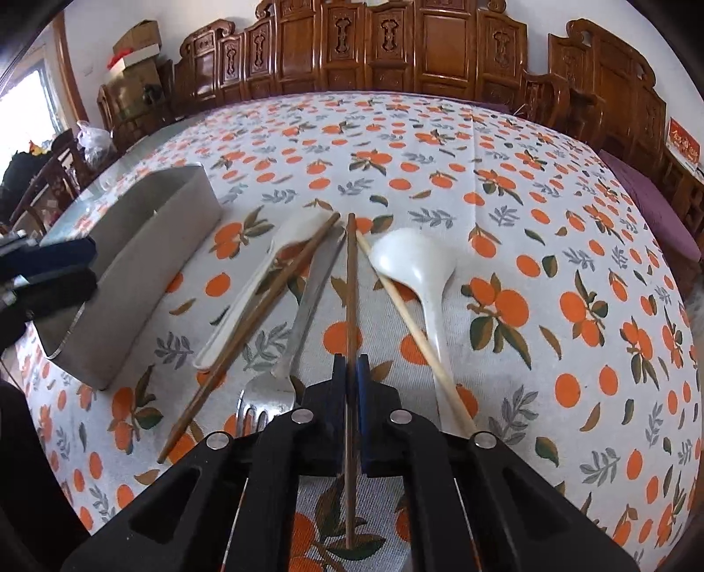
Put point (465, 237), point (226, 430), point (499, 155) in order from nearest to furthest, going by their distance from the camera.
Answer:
1. point (226, 430)
2. point (465, 237)
3. point (499, 155)

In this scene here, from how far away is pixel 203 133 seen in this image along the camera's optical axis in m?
0.461

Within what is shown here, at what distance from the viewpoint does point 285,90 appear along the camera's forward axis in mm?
1071

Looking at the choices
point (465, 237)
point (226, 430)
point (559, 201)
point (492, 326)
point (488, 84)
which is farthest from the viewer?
point (488, 84)

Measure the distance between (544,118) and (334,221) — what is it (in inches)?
29.21

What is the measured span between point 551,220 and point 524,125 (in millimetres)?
358

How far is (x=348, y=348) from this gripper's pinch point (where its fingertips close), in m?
0.013

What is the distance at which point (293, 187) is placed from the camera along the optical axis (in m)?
0.247

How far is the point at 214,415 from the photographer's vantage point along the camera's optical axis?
12.4 cm

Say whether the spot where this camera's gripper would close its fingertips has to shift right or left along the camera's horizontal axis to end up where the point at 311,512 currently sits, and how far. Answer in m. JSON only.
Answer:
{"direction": "left", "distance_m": 0.019}

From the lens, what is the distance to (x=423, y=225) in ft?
0.647

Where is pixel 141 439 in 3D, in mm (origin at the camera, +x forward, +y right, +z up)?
(113, -130, -88)

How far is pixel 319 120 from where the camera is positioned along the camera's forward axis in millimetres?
377

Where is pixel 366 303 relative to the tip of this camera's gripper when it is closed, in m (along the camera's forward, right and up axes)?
(0.031, 0.008, 0.032)

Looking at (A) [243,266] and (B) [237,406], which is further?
(A) [243,266]

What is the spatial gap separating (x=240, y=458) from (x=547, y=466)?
142 millimetres

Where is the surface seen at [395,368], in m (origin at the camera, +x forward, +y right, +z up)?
(0.135, 0.023, -0.037)

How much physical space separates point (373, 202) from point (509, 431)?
7.68 inches

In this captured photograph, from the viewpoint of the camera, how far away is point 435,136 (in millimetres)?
310

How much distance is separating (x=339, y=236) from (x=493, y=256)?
0.113 metres

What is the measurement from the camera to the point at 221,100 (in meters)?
1.199

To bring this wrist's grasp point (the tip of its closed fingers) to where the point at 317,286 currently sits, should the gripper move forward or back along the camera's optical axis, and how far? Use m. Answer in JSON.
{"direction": "forward", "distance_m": 0.040}

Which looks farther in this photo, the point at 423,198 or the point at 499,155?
the point at 499,155

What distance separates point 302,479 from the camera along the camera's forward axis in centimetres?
10.5

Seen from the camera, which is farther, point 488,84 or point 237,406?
point 488,84

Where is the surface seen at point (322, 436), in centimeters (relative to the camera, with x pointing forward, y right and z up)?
(7.4, -0.9, -4.2)

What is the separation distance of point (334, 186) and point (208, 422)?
8.56 inches
